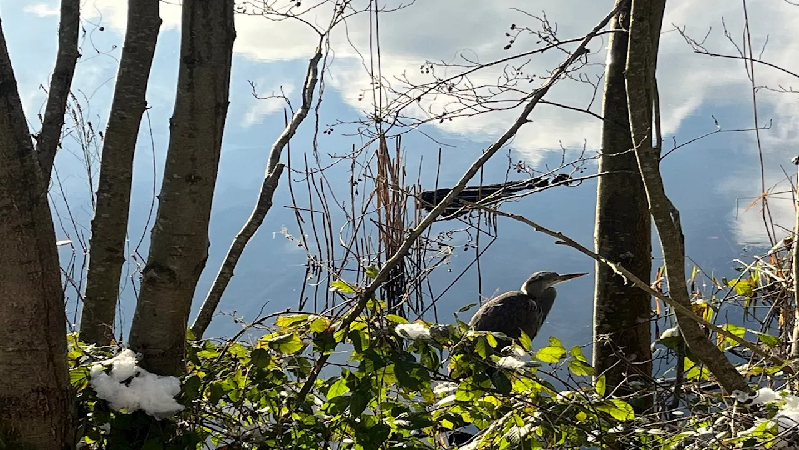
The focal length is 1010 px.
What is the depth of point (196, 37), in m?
2.592
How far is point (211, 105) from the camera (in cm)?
261.2
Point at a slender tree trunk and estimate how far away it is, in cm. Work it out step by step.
Location: (259, 204)
Edge pixels: (196, 338), (321, 47)
Apparent size = √((321 - 196)² + (338 - 47)²) = 317 px
True size ≈ 110.3 cm
Distance = focal length · true size / apparent size = 1010 · 110.3 / 317 = 351.4 cm
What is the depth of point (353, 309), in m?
2.598
